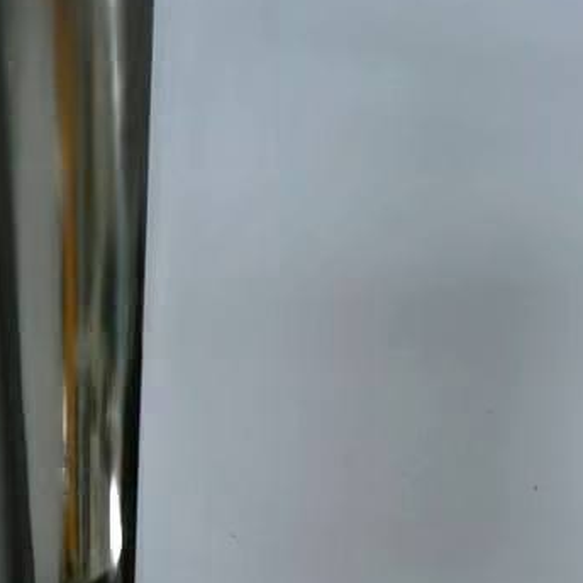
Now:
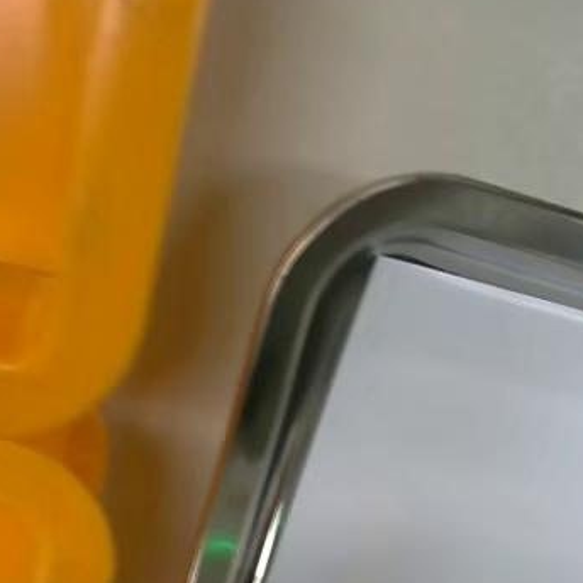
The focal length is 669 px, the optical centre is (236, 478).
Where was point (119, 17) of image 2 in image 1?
out of view
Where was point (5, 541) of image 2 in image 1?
out of view
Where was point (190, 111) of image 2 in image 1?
out of view
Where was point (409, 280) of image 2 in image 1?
out of view
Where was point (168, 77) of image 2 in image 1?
out of view
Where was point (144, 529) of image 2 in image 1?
out of view
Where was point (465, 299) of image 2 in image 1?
out of view
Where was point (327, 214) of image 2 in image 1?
out of view
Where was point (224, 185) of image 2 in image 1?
out of view
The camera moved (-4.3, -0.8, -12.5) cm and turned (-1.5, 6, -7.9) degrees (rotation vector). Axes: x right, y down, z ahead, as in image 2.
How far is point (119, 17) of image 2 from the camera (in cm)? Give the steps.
In image 1: out of view, so can't triangulate
Estimated depth ~ 9.9 cm
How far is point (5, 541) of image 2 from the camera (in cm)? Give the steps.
In image 1: out of view, so can't triangulate
Estimated depth ~ 21.0 cm
